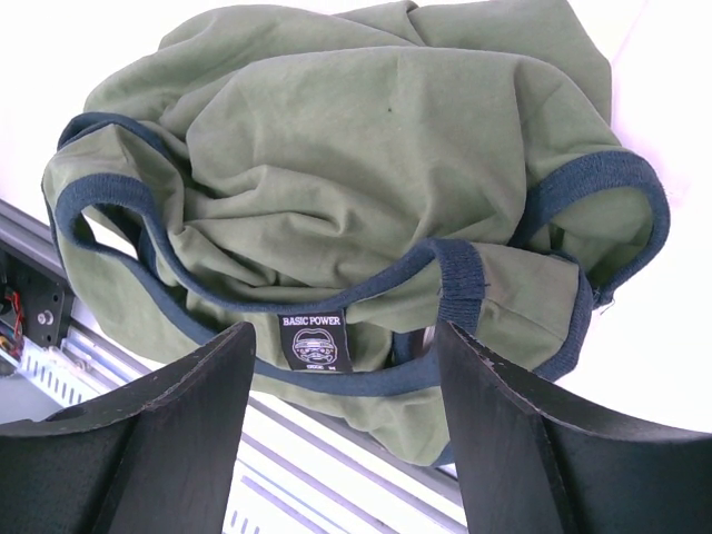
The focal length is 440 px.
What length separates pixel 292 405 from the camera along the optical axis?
30.5 cm

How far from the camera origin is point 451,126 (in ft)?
0.600

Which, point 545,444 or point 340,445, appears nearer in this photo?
point 545,444

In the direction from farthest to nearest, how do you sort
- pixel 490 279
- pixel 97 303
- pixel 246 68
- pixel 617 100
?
pixel 97 303 → pixel 246 68 → pixel 617 100 → pixel 490 279

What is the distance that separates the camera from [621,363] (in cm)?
21.8

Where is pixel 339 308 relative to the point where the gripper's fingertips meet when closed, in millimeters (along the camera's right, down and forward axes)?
(-5, 0, 82)

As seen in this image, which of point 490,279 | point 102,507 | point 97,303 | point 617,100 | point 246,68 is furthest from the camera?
point 97,303

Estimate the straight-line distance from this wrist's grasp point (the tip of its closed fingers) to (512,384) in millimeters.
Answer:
68

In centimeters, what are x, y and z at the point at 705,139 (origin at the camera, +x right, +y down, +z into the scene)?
(15.8, -5.9, 19.5)

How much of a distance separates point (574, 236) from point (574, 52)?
0.266 feet

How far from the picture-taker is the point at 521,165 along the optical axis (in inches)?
7.23

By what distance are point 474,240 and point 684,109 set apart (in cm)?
11.4

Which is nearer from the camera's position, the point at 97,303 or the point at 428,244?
the point at 428,244

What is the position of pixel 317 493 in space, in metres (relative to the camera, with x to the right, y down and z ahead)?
(-0.027, 0.156, 0.303)

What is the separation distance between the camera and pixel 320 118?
0.220 m

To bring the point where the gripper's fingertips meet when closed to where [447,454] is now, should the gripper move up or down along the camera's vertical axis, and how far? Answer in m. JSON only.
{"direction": "down", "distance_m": 0.075}

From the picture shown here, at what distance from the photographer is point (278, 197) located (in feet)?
0.726

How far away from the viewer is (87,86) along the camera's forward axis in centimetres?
35.4

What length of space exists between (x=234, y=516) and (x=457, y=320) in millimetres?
270

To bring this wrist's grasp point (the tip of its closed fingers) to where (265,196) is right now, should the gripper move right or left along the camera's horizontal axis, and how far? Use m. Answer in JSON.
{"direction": "left", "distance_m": 0.042}

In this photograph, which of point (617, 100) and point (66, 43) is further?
point (66, 43)

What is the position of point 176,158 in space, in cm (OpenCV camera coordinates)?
(-10.7, -6.7, 25.9)

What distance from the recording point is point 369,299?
229 millimetres

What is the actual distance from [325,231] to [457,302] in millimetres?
84

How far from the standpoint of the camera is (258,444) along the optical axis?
0.320 meters

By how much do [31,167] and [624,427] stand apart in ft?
1.600

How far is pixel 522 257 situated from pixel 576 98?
7.0 centimetres
